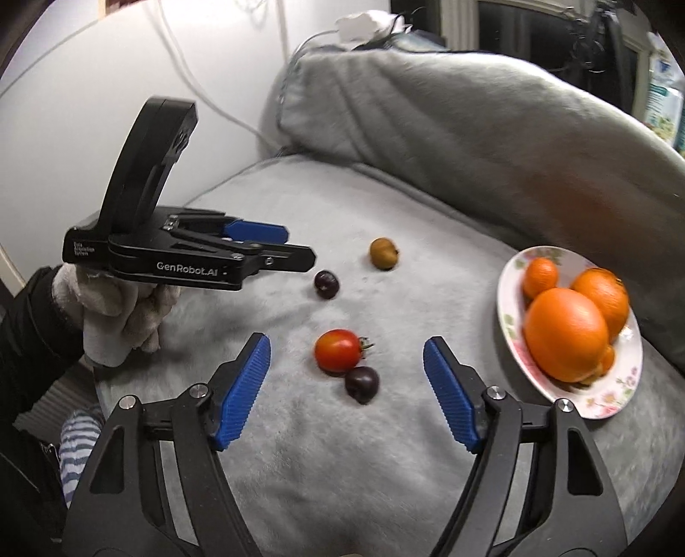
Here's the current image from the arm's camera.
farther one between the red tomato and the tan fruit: the tan fruit
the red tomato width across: 32 millimeters
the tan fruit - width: 28 millimeters
